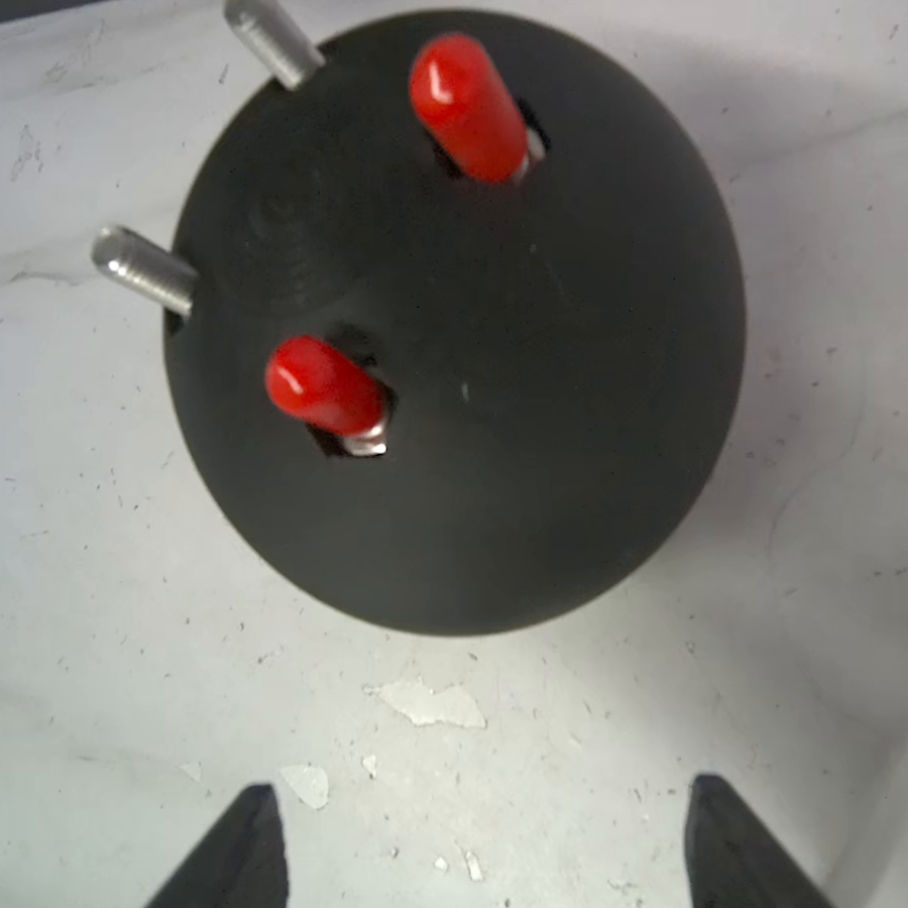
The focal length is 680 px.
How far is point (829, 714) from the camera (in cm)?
16.1
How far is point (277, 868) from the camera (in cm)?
9.3
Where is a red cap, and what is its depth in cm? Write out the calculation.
Location: (463, 106)
Edges: (432, 133), (507, 89)
Apparent size = sqrt((507 - 432)^2 + (133 - 89)^2) = 87 px
True size: about 1.1 cm
Distance = focal length * true size / apparent size = 680 * 1.1 / 87 = 8.6 cm
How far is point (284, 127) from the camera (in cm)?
10.6
